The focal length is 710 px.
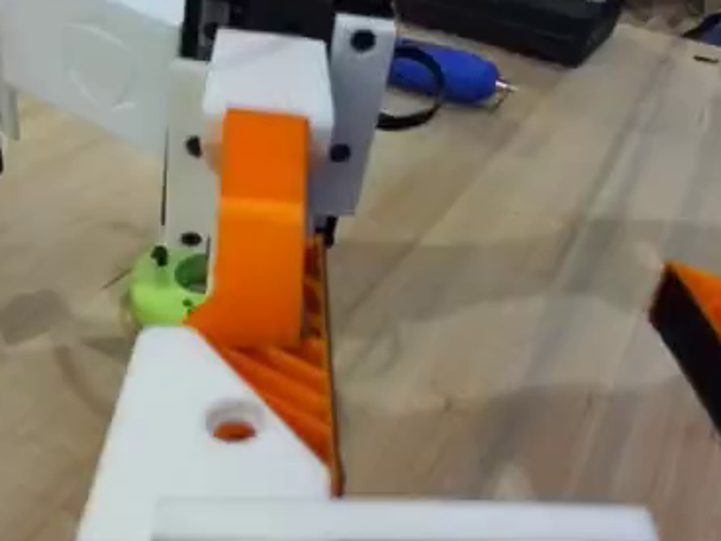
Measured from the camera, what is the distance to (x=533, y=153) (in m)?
0.616

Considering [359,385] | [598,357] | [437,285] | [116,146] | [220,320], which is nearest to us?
[220,320]

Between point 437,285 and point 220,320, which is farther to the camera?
point 437,285

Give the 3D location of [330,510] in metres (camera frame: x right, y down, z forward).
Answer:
(-0.004, 0.035, 0.104)

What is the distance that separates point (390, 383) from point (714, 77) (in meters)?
0.618

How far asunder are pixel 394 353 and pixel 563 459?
0.342ft

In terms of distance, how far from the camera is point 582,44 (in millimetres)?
762

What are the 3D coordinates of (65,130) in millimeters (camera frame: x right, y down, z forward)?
(-243, -115, 575)

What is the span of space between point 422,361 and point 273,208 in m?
0.264

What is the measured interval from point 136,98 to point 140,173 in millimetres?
290

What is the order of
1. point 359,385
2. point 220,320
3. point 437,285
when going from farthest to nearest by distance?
1. point 437,285
2. point 359,385
3. point 220,320

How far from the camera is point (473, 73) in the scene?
2.129ft

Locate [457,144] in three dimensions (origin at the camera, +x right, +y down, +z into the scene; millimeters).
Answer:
(84, -109, 619)

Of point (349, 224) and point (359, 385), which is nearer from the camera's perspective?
point (359, 385)

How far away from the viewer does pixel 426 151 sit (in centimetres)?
60.1

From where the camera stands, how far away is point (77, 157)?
54.3cm

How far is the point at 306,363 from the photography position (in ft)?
0.509

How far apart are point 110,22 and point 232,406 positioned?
0.176 m

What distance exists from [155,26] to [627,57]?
28.26 inches

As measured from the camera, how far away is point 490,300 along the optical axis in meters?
0.455

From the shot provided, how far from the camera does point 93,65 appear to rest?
256mm

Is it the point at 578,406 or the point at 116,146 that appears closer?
the point at 578,406

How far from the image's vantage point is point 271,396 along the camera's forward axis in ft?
0.477
